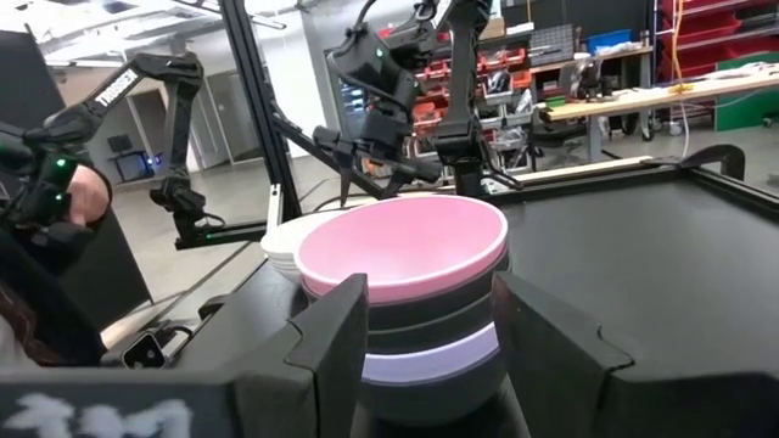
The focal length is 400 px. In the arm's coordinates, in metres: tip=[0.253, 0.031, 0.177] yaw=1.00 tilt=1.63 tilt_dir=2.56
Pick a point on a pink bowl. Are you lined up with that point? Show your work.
Pink bowl: at (422, 242)
Going straight down, the gripper lands: below the image
Error right in the image: about 0.001 m
Error up in the image: about 0.215 m
Image right, in the arm's axes = (cos(yaw), sin(yaw)) = (cos(1.00), sin(1.00)) = (0.540, 0.841)
Image up, in the arm's axes = (-sin(yaw), cos(yaw)) = (-0.841, 0.540)
Move = error right * image right + error up * image up = 0.001 * (0.540, 0.841) + 0.215 * (-0.841, 0.540) = (-0.180, 0.117) m
New position = tip + move = (0.253, 0.031) + (-0.180, 0.117) = (0.073, 0.148) m
Distance to move = sqrt((-0.180)^2 + 0.117^2) = 0.215 m
Lined up (within 0.02 m)? 0.215 >= 0.02, so no
